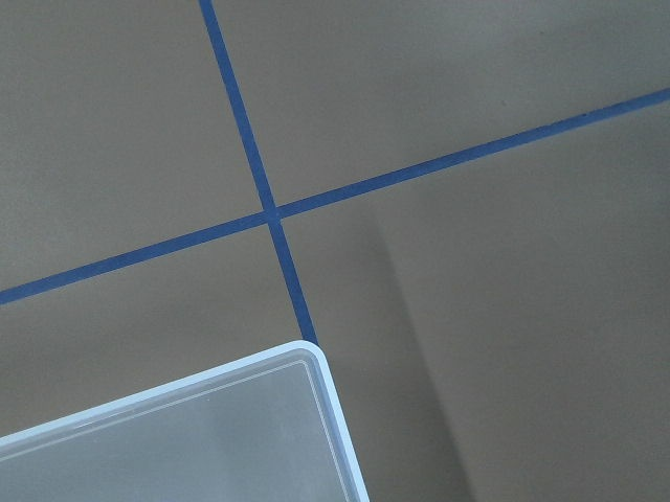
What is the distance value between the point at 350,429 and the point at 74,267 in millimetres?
235

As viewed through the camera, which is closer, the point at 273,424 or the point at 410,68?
the point at 273,424

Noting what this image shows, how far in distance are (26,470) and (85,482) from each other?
0.139ft

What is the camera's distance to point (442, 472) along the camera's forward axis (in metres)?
0.350

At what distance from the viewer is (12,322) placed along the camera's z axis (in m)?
0.354

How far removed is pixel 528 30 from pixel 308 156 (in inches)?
8.34

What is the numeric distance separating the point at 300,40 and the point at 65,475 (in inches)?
14.57

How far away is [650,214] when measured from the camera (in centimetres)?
38.3

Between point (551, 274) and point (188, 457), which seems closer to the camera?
point (188, 457)

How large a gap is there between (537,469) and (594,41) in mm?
344

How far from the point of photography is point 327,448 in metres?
0.349

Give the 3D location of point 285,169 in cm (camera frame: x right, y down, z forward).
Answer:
(-3.9, -6.5, 37.8)

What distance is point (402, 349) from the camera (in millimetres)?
361

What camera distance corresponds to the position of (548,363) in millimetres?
363

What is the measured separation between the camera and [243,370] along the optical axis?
0.355m

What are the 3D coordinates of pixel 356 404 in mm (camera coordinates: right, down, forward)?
(15, 110, 354)

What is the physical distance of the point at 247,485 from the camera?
1.126ft

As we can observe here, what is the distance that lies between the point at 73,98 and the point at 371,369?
12.24 inches

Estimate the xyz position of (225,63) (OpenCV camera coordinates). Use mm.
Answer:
(-88, -153, 389)

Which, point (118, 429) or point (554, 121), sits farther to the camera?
point (554, 121)

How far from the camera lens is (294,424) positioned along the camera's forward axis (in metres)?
0.351
